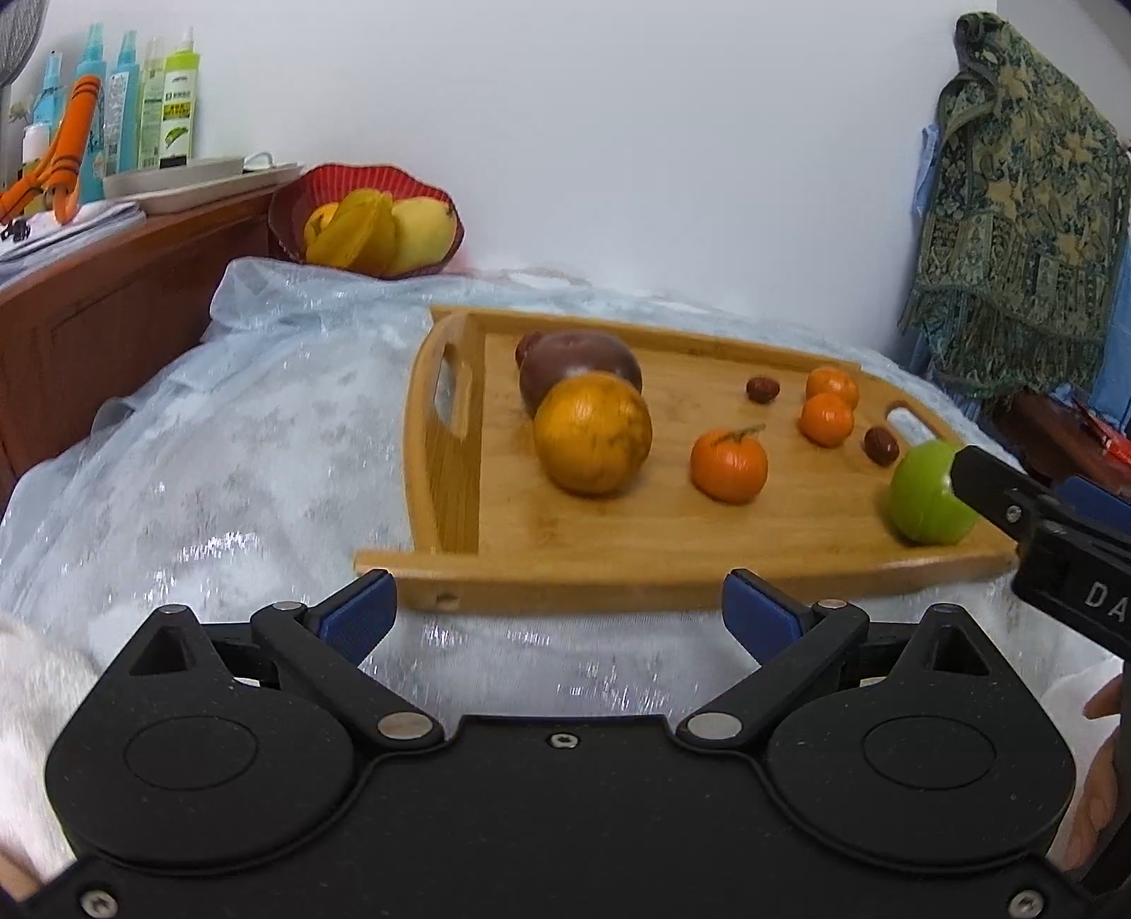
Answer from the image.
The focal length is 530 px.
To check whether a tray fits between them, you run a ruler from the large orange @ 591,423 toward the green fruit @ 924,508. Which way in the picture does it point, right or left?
right

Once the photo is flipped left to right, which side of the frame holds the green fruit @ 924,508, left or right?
left

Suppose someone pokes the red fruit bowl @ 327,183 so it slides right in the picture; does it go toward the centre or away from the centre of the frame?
toward the centre

